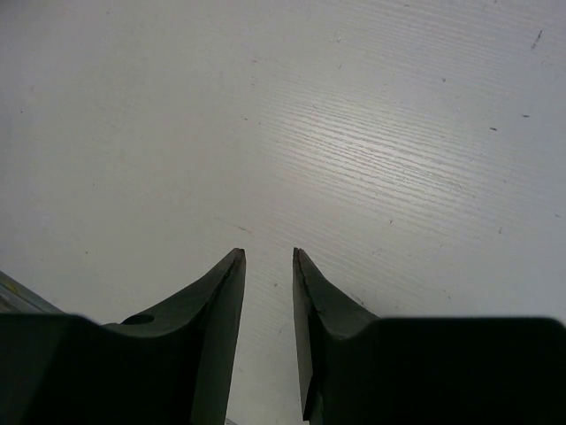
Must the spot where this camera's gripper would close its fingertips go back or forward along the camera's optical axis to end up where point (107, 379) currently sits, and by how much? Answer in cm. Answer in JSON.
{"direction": "back", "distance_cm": 10.9}

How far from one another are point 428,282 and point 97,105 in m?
0.356

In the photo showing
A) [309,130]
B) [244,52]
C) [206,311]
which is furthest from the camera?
[244,52]

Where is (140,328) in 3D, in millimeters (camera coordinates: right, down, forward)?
(-28, 21, 67)

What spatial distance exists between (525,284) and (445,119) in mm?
130

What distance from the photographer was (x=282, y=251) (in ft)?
0.948

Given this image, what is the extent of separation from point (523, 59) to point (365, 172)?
0.135 meters

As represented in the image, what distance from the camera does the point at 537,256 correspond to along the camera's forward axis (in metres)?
0.236

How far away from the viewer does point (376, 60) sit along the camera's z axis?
275mm

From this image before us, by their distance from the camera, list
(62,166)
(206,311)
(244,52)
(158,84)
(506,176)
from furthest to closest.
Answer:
(62,166) → (158,84) → (244,52) → (506,176) → (206,311)

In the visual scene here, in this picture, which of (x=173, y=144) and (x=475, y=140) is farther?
(x=173, y=144)

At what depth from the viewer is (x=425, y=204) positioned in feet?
0.849

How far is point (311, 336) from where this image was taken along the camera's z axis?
0.209 feet

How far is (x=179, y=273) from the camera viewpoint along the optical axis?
31.6cm

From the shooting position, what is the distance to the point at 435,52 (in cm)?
26.3

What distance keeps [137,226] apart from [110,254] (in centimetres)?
4.2

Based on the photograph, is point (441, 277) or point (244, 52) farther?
point (244, 52)

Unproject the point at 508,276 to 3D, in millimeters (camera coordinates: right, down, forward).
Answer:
(158, 41, 240)

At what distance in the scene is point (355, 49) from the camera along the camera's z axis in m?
0.281

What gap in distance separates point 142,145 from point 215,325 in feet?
0.966

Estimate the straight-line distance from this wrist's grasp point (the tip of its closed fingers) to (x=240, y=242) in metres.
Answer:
0.155

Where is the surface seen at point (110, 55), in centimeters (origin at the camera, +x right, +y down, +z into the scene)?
(-17.8, -16.8, 35.4)

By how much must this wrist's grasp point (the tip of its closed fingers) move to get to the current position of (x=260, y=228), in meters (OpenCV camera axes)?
(-0.013, -0.007, 0.147)

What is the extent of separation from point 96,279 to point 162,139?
0.506ft

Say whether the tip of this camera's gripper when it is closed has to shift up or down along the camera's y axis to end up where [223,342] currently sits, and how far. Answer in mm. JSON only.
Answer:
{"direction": "down", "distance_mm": 18}

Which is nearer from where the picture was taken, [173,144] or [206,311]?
[206,311]

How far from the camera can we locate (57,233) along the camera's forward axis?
0.361m
